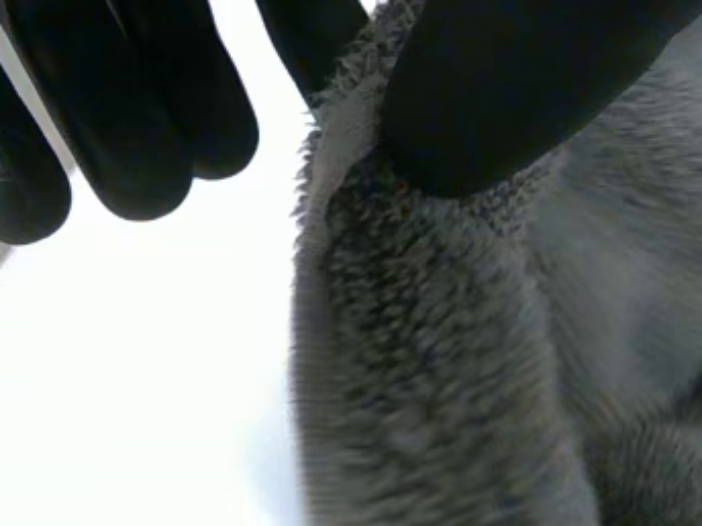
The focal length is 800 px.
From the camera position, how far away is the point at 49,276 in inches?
22.72

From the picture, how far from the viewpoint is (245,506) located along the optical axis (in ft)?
1.08

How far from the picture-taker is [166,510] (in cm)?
35.3

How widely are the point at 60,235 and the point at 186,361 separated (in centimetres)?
25.9

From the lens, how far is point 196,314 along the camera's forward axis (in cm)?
42.7

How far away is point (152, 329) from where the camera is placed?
0.45 metres

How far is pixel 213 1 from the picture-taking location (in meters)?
0.70

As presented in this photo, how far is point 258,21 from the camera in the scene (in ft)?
1.96

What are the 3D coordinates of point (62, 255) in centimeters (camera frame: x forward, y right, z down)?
(58.3, -21.8, -0.5)

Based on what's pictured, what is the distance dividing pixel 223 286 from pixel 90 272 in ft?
0.52

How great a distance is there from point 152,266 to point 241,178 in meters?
0.08

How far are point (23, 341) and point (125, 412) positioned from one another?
0.17 meters

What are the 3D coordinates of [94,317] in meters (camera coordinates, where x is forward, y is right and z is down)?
(0.495, -0.163, 0.035)

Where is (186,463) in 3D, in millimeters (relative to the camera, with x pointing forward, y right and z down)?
(363, -75, 92)

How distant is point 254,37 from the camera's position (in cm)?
58.3

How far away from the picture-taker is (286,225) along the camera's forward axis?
0.42m
